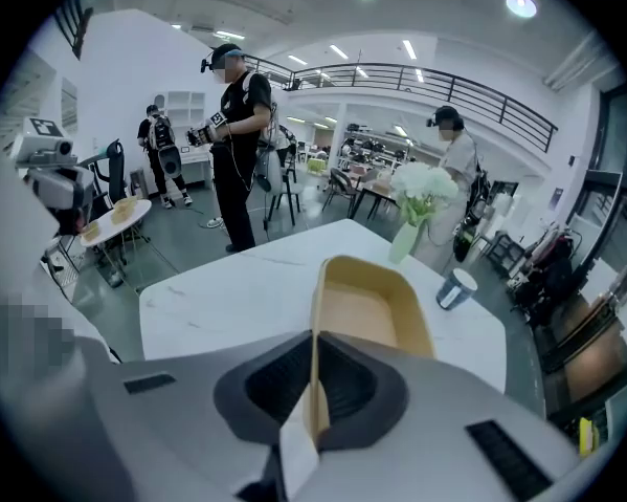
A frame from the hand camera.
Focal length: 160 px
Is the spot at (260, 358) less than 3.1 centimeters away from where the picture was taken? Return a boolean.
False

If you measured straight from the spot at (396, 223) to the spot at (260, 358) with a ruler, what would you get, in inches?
That's roughly 126.8 inches.

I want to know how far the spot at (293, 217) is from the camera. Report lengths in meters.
2.066 meters from the camera.

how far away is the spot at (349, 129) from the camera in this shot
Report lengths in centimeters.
370.2 centimeters or so.

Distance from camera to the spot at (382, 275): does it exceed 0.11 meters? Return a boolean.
True

